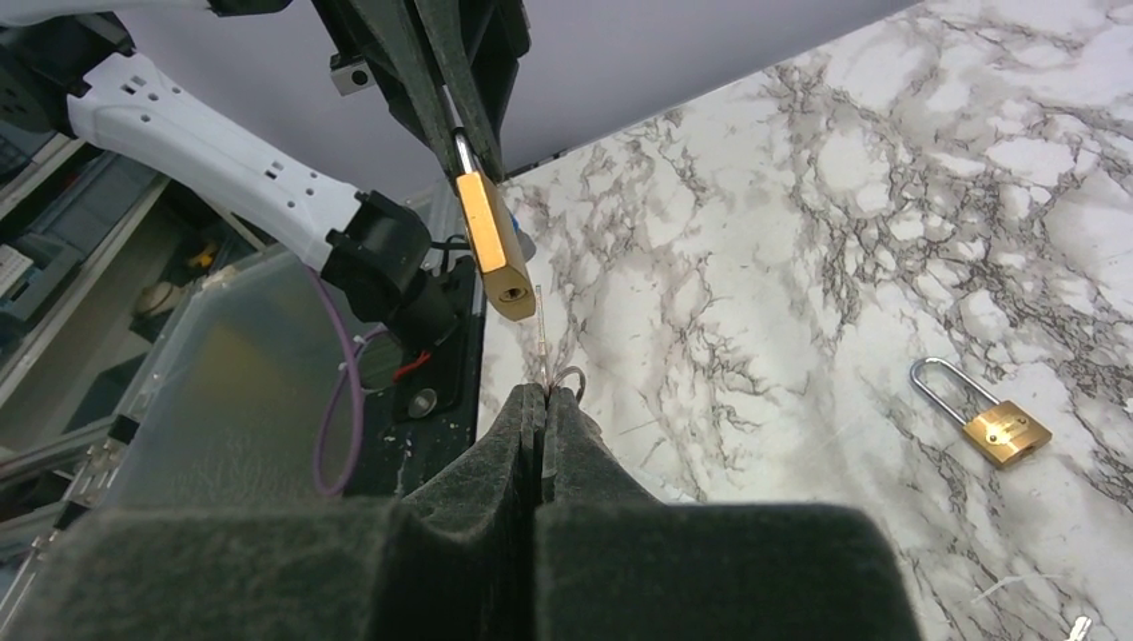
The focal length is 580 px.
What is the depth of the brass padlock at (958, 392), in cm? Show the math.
Physical span ≈ 7.6 cm
Edges: (921, 360), (1027, 453)
Span in pixels = √((1027 − 921)² + (453 − 360)²) = 141 px
Distance from the camera = focal length × physical span / span in pixels = 580 × 7.6 / 141 = 31.3 cm
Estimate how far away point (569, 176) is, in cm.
65.9
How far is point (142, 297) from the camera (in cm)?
248.3
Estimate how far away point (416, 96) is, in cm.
16.7
